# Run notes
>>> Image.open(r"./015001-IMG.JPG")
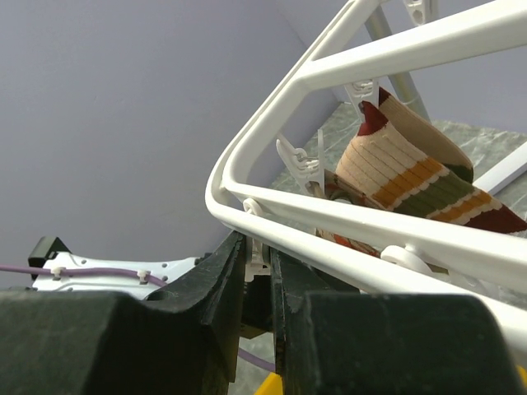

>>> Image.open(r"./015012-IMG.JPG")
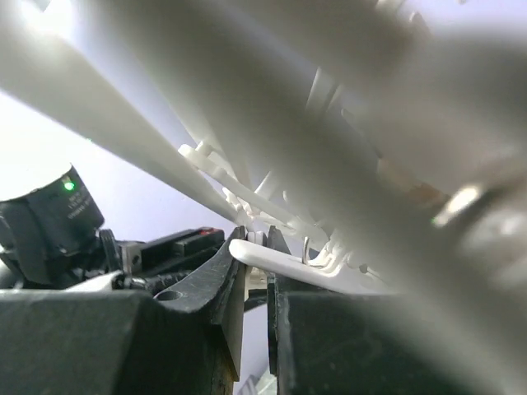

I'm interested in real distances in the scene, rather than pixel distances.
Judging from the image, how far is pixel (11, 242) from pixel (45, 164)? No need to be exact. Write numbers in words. Seven centimetres.
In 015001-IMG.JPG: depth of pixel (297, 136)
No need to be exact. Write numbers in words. Ninety-three centimetres.
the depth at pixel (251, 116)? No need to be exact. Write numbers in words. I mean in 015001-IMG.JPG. Eighty-five centimetres.
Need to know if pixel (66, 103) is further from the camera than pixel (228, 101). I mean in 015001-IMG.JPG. No.
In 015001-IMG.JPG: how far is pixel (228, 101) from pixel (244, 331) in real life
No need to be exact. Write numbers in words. Sixty centimetres.
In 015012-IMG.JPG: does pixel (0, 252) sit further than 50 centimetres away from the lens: No.
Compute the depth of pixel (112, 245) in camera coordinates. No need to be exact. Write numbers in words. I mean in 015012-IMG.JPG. Twenty-four centimetres.
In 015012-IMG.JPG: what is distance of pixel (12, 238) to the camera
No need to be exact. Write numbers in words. Twenty-three centimetres.
